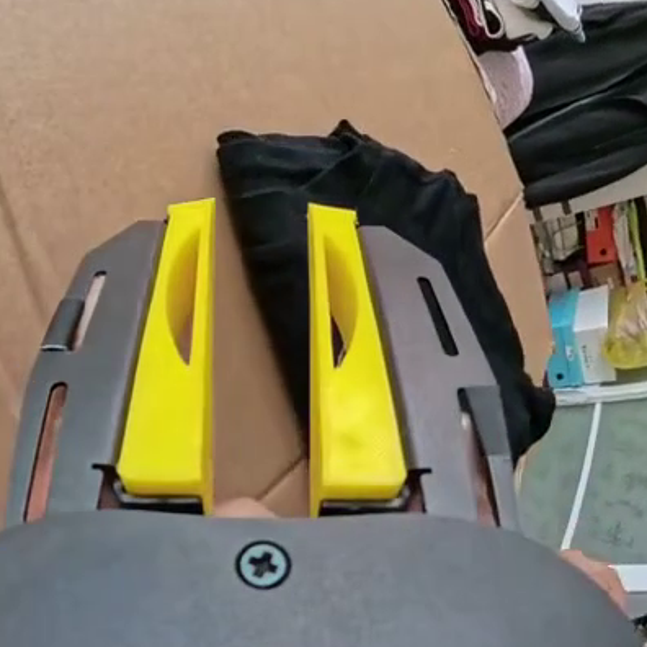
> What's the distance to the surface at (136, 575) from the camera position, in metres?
0.051 m
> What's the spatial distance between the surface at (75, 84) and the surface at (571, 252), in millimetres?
2867 mm
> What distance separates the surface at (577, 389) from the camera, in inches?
91.7 in
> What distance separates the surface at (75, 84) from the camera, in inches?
7.6 in
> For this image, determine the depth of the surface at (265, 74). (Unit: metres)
0.305 m
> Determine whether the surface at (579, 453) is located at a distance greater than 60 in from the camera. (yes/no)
yes
